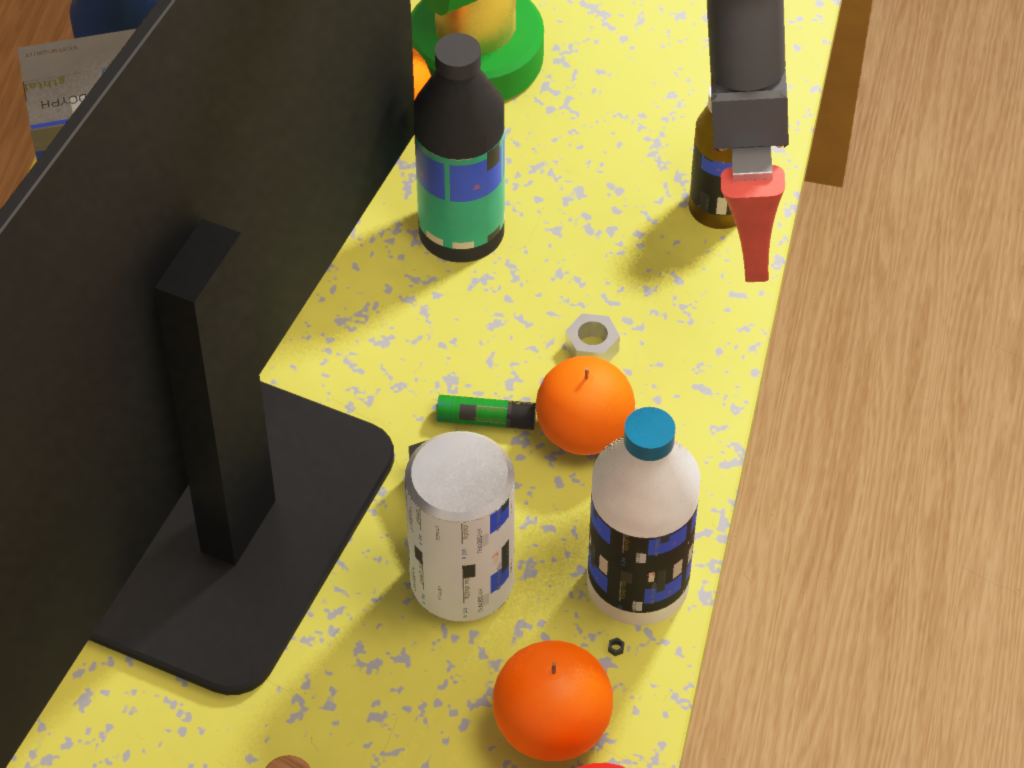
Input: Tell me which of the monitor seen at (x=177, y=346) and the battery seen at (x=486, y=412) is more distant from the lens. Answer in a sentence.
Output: Checking the monitor seen at (x=177, y=346) against the battery seen at (x=486, y=412), the farther from the camera turns out to be the battery.
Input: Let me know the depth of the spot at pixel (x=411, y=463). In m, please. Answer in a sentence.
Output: The range from the camera to the spot at pixel (x=411, y=463) is 1.55 metres.
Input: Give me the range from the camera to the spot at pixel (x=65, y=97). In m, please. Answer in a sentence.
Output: From the viewpoint of this photo, the spot at pixel (x=65, y=97) is 1.60 metres away.
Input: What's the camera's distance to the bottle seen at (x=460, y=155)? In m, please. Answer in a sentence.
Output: By my estimate, the bottle seen at (x=460, y=155) is 1.71 metres from the camera.
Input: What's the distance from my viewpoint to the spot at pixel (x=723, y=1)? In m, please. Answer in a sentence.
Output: From where the picture was taken, the spot at pixel (x=723, y=1) is about 1.46 metres away.
